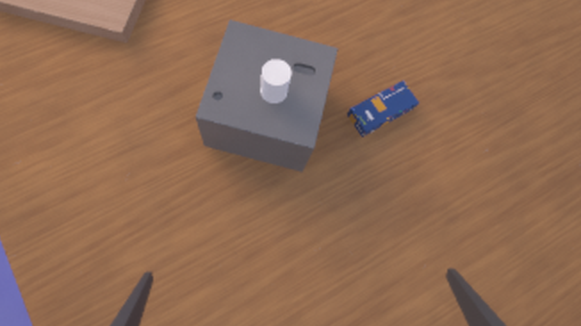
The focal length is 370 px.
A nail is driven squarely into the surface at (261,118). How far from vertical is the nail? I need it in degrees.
about 0°
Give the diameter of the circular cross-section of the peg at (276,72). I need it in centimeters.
about 2.4 cm
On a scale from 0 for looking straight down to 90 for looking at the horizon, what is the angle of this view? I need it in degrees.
about 19°
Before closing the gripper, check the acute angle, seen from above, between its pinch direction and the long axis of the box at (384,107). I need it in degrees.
about 30°
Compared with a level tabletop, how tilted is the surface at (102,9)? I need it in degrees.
about 0°
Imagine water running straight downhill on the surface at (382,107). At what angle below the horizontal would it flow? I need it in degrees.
about 1°
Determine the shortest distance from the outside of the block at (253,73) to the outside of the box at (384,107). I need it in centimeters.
about 3.2 cm
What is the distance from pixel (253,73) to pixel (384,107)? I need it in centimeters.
about 15.2 cm
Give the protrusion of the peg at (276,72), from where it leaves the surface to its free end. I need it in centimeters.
about 3.2 cm
